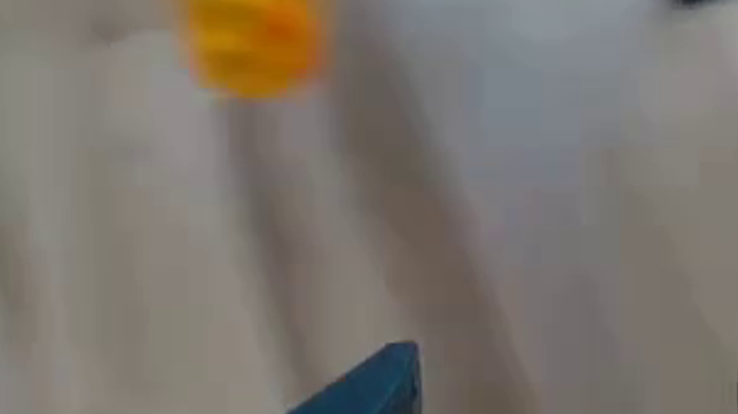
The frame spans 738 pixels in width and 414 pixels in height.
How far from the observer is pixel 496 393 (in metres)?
0.307

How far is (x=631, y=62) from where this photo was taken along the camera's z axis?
33.5 centimetres

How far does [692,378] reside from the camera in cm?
29.6

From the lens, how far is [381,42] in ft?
1.161

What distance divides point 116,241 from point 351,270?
0.097 metres

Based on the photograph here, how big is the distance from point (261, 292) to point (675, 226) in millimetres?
172

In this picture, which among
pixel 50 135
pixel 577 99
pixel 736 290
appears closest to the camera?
pixel 736 290

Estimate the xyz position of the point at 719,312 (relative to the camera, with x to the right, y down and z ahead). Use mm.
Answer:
(142, 43, 301)

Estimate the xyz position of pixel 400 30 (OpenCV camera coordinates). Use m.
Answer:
(0.016, -0.077, 0.354)

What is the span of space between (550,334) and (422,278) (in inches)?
2.22

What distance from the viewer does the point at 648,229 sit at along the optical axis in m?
0.315

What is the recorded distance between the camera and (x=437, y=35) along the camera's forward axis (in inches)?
13.82

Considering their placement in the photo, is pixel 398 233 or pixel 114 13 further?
pixel 114 13

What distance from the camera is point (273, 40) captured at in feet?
0.707

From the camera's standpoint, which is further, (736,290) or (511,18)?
(511,18)

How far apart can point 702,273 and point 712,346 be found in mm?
30

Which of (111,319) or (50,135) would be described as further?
(50,135)

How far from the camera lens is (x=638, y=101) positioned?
33.0 centimetres

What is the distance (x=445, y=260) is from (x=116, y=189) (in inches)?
5.49

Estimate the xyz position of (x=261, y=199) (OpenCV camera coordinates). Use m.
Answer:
(-0.042, -0.003, 0.342)

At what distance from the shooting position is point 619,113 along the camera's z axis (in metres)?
0.330

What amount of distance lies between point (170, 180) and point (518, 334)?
15.8 cm

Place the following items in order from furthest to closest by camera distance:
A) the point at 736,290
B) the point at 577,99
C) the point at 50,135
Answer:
the point at 50,135
the point at 577,99
the point at 736,290
